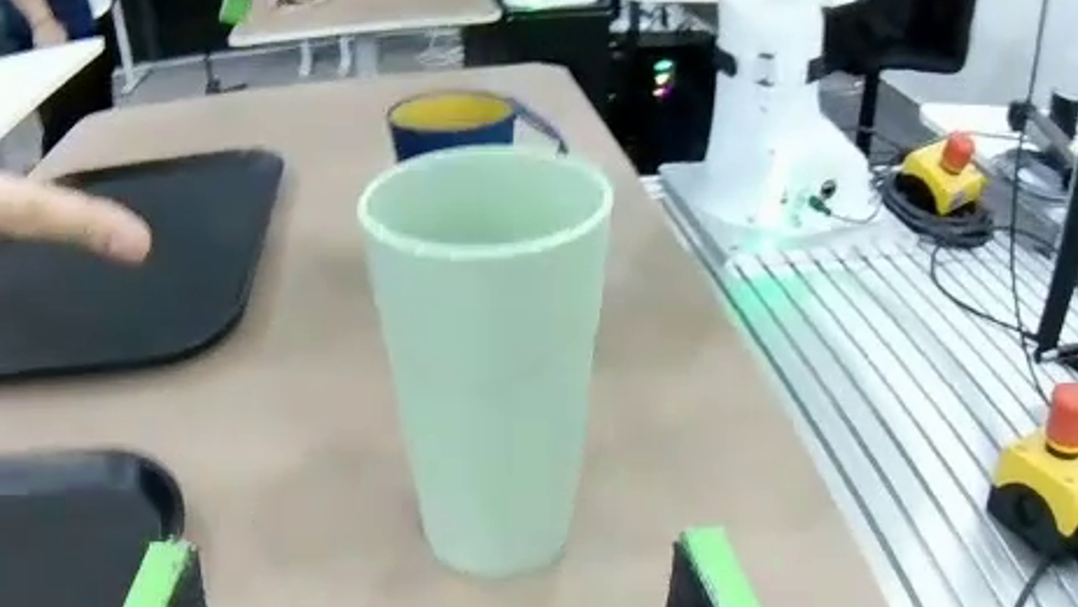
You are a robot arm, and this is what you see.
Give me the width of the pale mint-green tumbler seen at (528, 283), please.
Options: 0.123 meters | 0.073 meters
0.073 meters

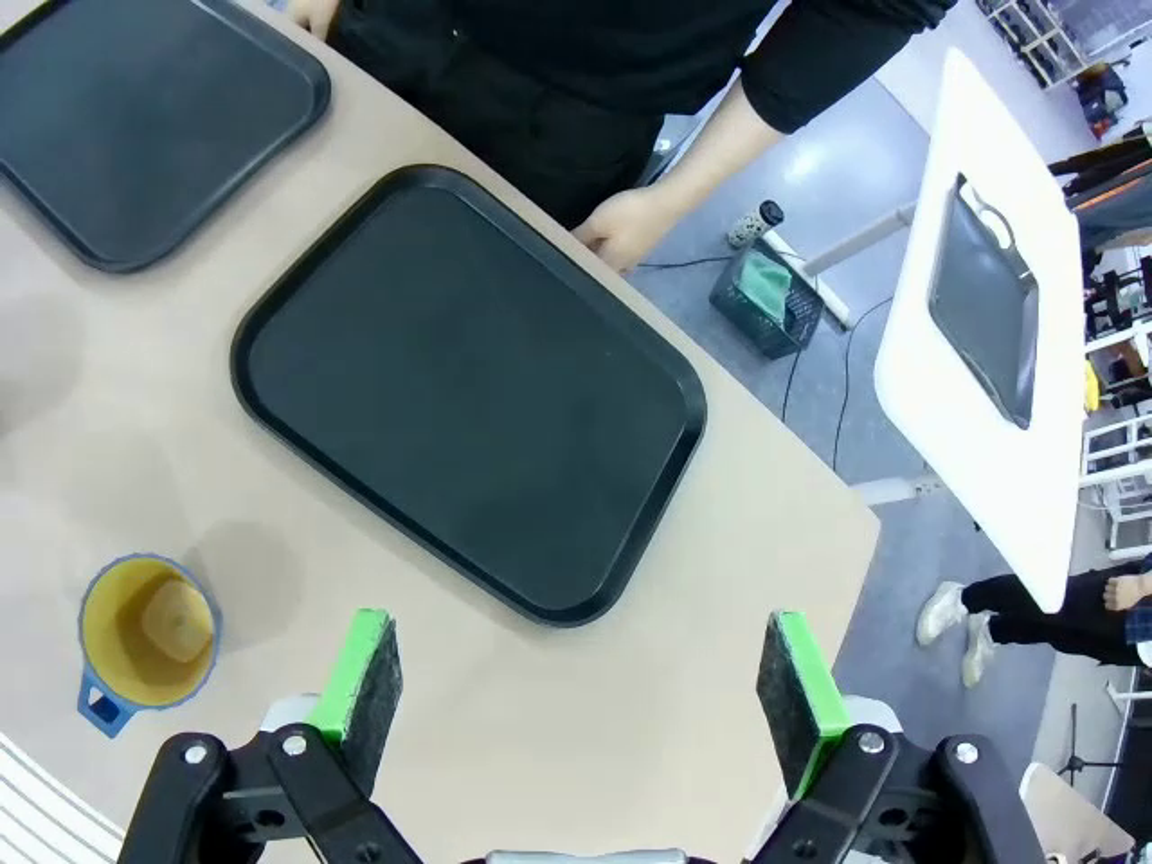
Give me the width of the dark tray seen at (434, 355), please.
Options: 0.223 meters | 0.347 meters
0.347 meters

